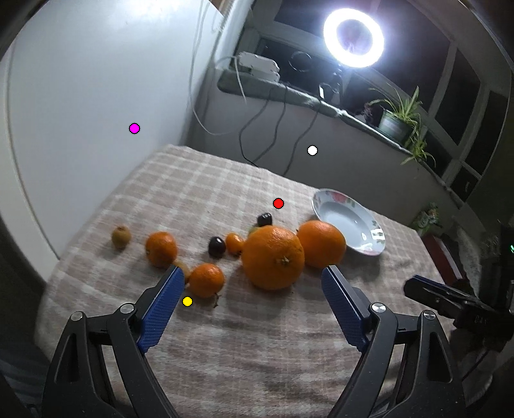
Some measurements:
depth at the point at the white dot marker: 67.5 cm.
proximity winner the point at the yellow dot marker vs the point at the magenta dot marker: The point at the yellow dot marker.
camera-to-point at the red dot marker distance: 37.2 cm.
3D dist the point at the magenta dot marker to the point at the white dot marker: 58.4 cm.
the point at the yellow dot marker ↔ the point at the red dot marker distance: 24.8 cm.
